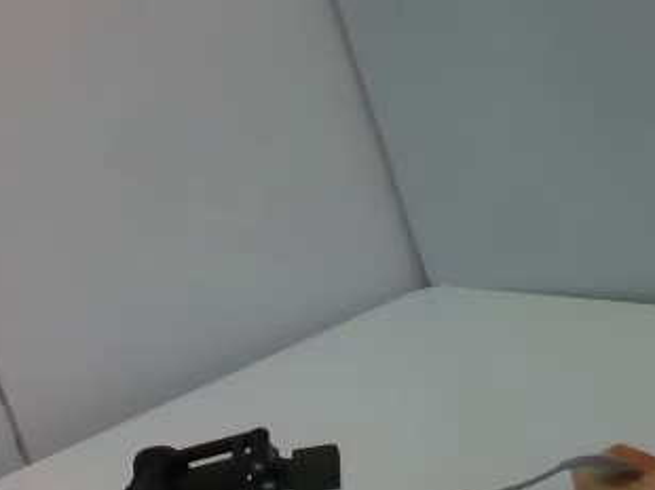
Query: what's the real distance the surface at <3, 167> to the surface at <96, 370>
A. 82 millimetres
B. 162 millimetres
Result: B.
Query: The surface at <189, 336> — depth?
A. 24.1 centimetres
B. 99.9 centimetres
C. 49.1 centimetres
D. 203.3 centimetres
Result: B.
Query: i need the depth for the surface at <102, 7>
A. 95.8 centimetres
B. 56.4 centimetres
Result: A.
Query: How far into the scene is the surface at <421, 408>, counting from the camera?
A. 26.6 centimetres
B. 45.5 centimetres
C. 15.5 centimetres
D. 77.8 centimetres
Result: D.
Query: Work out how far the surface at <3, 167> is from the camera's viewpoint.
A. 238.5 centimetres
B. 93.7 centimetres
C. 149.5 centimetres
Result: B.
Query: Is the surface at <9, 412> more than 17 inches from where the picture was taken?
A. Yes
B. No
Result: A.
